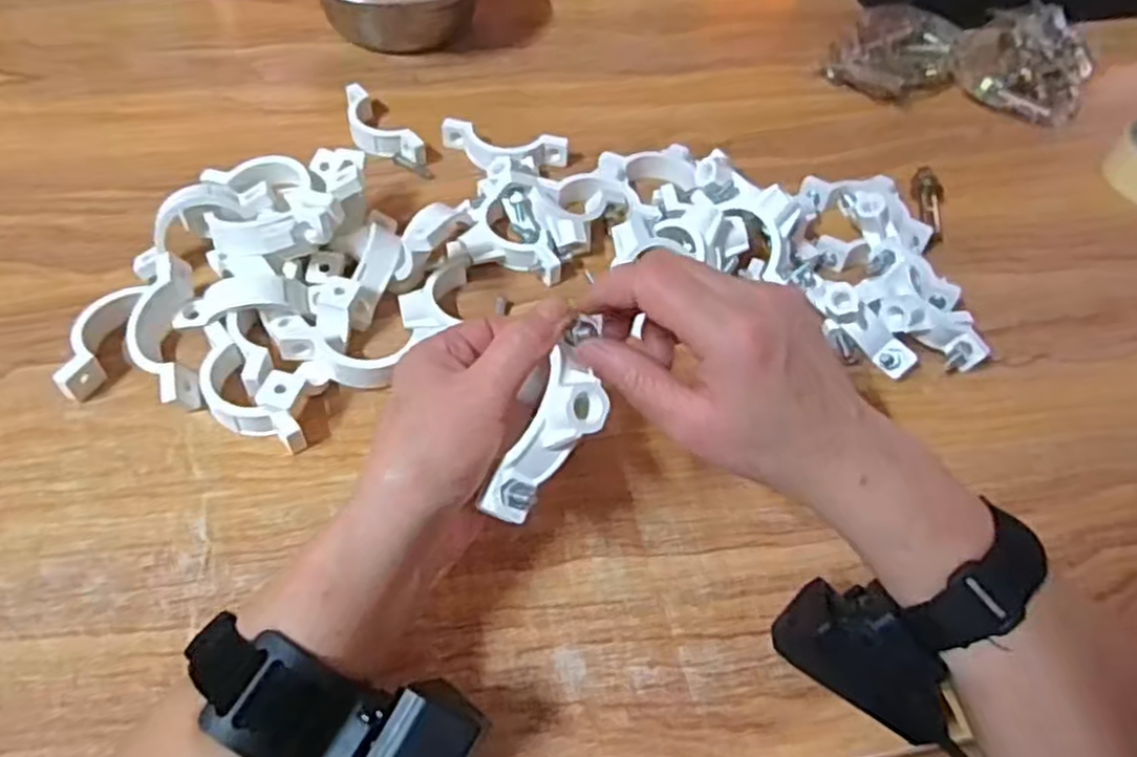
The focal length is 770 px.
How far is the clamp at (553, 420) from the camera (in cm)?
29.3
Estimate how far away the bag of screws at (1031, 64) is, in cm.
63.1
